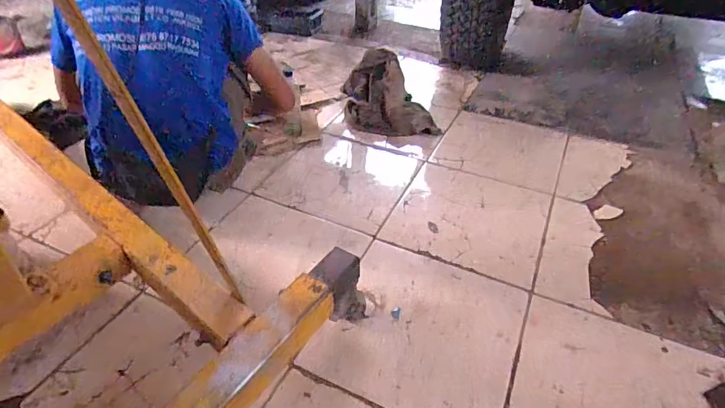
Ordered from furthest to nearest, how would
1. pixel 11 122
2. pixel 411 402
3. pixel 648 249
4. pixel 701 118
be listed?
pixel 701 118 → pixel 11 122 → pixel 648 249 → pixel 411 402

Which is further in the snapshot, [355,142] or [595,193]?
[355,142]

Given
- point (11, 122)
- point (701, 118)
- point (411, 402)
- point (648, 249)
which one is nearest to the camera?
point (411, 402)

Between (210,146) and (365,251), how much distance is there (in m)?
0.487

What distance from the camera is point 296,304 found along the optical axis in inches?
29.60

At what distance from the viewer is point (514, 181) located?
1.317 m

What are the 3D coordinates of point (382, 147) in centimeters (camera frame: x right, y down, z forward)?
(6.8, -19.1, 147.4)

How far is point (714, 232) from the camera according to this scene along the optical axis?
114.8cm

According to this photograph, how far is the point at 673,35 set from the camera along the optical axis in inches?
87.10

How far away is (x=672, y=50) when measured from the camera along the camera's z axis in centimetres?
222.5

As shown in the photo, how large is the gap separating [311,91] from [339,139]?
348mm

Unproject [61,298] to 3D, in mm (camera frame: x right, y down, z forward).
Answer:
(-565, 176, 815)

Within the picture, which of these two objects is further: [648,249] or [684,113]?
[684,113]

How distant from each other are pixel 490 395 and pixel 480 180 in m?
0.677

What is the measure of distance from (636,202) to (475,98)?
2.515ft

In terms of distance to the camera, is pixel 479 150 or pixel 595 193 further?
pixel 479 150

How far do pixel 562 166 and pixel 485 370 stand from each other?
792mm

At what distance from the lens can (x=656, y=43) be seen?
2.320 metres

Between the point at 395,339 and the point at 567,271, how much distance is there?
0.455 meters

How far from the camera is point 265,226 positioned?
1138mm

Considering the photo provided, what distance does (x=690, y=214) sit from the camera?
45.38 inches

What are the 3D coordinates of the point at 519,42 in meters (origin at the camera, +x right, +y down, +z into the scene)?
(0.846, -0.867, 2.334)

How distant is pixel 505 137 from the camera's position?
1.493 meters
